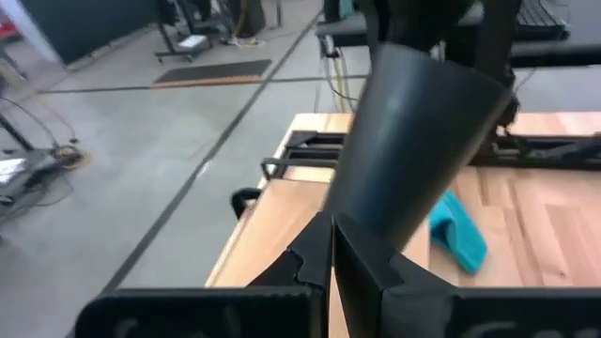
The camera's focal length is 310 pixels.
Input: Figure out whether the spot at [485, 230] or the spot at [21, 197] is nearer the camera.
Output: The spot at [485, 230].
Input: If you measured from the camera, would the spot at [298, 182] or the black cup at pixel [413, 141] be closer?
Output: The black cup at pixel [413, 141].
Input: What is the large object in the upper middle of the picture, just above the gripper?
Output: It is a dark grey cup, held up at a tilt.
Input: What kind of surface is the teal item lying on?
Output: A light wooden tabletop
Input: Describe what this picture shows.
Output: A robot's wrist camera looks past black gripper fingers at a tilted dark cup above a wooden table, with a teal cloth-like item on the table and equipment on the grey floor behind.
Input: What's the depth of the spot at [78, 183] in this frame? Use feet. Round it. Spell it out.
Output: Eight feet.
